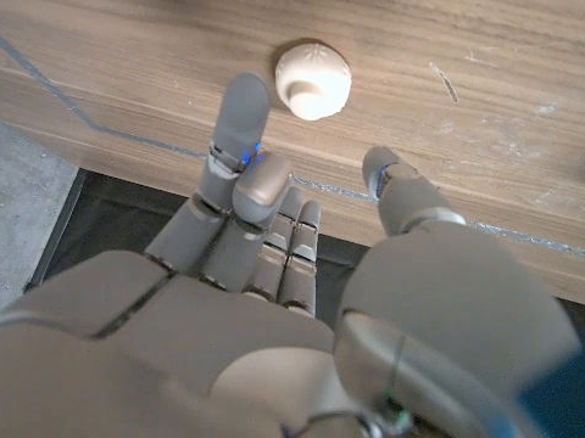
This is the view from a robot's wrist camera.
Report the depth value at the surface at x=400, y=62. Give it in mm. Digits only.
165
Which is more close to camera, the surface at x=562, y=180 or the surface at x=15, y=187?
surface at x=562, y=180
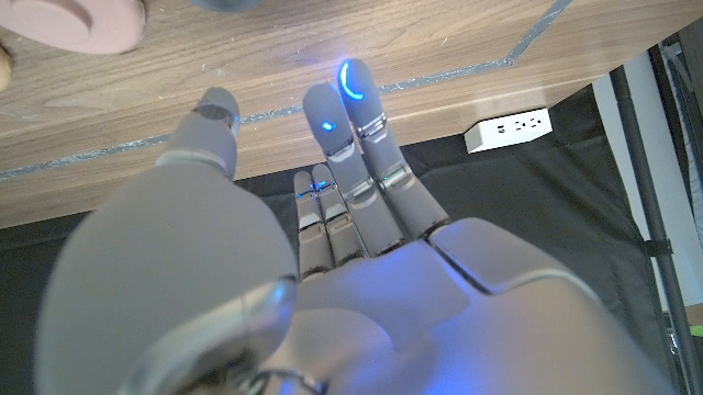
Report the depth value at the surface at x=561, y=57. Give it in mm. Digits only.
310
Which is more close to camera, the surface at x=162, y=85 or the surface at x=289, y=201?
surface at x=162, y=85
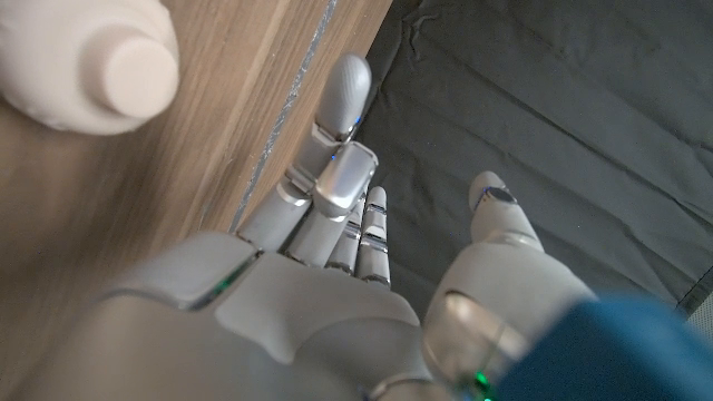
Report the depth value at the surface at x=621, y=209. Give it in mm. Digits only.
501
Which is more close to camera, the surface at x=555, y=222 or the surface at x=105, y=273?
surface at x=105, y=273
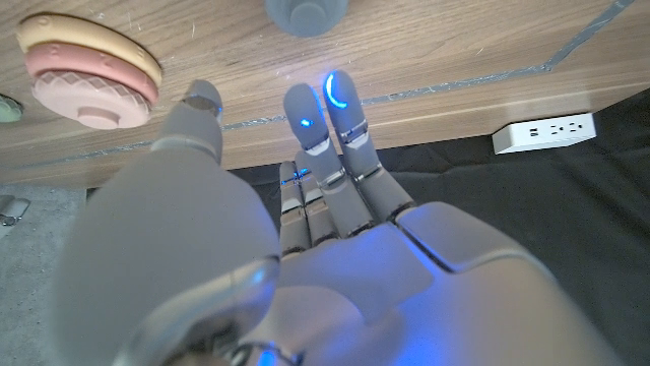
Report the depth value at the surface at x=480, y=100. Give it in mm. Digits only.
354
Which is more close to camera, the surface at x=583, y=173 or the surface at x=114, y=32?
surface at x=114, y=32
